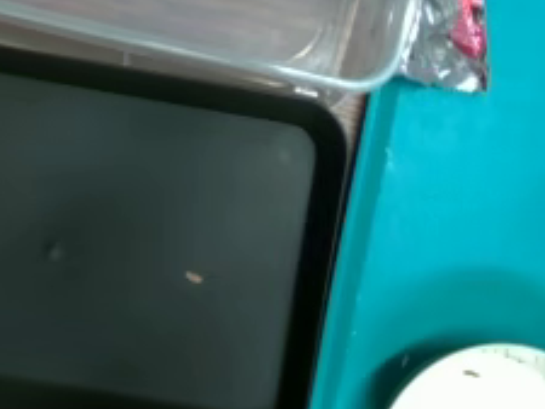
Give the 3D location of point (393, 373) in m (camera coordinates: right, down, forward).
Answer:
(0.062, 0.086, 0.415)

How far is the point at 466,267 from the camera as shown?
41.6 centimetres

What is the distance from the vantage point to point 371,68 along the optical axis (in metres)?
0.33

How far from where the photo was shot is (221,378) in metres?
0.41

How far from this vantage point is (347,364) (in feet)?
1.36

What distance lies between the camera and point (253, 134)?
405 mm

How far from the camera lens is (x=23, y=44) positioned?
1.286ft

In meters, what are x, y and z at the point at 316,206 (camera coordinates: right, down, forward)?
(0.022, 0.000, 0.407)

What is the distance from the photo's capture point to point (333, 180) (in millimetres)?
403

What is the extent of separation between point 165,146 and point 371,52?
120 mm

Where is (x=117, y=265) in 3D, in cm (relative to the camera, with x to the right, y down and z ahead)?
(-7.8, 3.0, 40.3)

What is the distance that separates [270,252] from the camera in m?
0.41

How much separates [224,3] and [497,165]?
0.549 ft

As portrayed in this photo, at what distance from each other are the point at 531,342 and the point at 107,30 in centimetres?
26.9

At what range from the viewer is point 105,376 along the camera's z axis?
0.40 meters

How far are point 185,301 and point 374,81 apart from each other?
0.16 metres

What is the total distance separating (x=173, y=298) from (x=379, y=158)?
12.7 cm

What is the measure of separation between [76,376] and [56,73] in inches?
5.98
